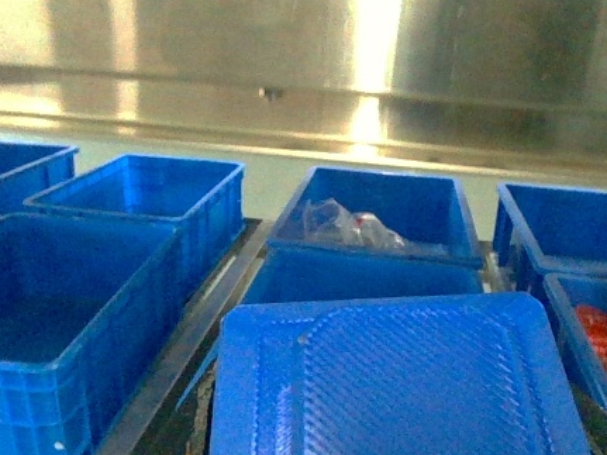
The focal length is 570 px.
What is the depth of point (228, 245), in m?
1.279
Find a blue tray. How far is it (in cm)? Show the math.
Position in the image: (407, 433)
Edge pixels: (213, 430), (580, 430)
Size in the image = 580 - 213 = 367 px
True size ≈ 4.5 cm
Distance = focal length · true size / size in the image = 570 · 4.5 / 367 = 7.0 cm
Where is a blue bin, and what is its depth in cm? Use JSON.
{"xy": [28, 368], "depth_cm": 55.7}
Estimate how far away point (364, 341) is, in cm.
7.4
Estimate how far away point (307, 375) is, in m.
0.071
